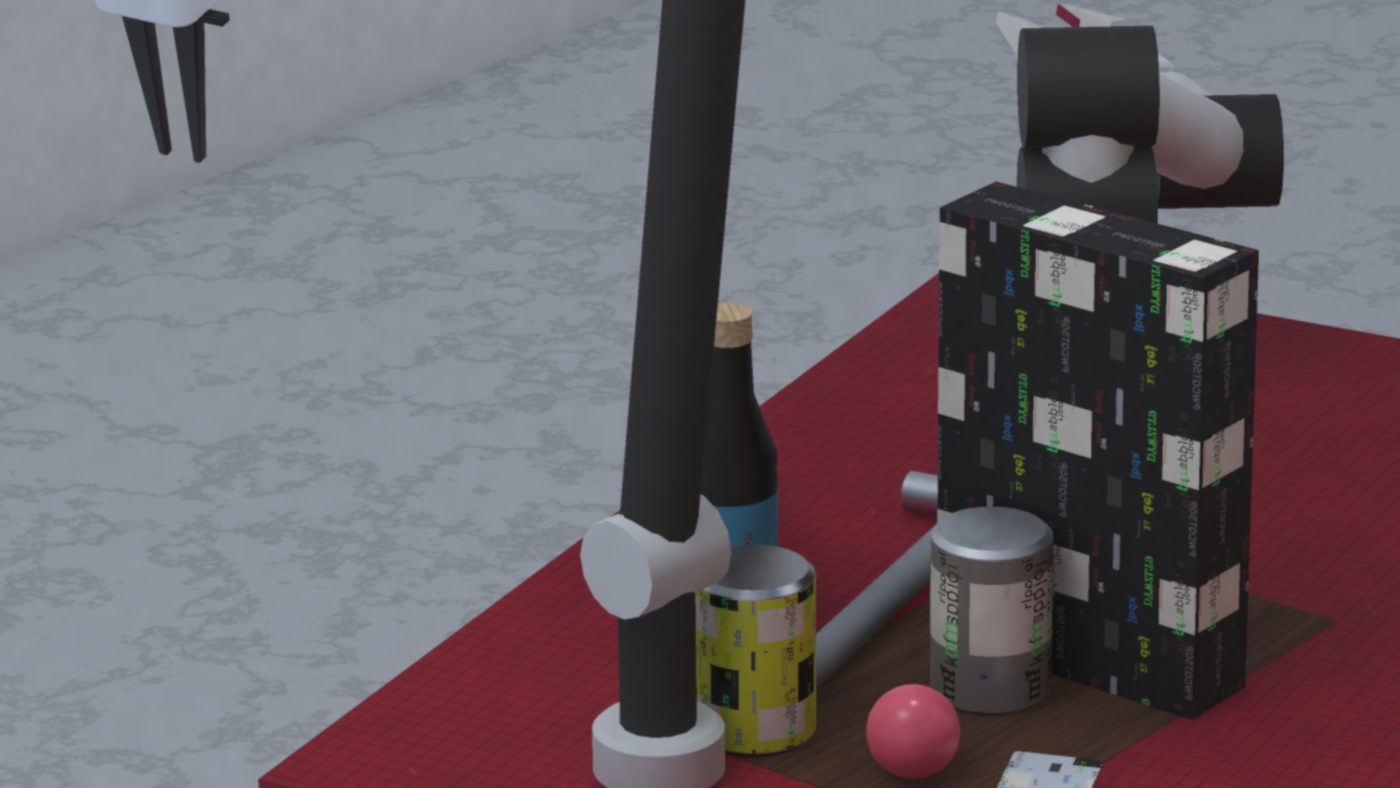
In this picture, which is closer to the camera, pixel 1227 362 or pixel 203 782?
pixel 1227 362

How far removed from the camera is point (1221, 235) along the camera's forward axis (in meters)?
6.435

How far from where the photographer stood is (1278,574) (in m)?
3.414

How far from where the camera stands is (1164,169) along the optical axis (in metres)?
3.690

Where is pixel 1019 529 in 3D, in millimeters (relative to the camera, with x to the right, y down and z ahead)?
(193, 82, 3212)

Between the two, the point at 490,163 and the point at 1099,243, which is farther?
the point at 490,163

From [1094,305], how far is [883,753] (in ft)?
0.972

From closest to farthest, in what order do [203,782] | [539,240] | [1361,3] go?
[203,782] < [539,240] < [1361,3]

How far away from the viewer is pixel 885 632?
3338 millimetres

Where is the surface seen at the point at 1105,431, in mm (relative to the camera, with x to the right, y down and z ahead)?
(244, 23, 3190)

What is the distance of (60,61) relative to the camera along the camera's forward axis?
6.394 meters

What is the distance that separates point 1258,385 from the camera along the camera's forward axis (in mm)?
3708

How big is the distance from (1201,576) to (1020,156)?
486 millimetres

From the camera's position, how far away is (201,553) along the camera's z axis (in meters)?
5.597

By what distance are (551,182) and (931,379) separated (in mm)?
2939

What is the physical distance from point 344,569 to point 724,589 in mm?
2448

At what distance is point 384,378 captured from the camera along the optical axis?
19.820ft
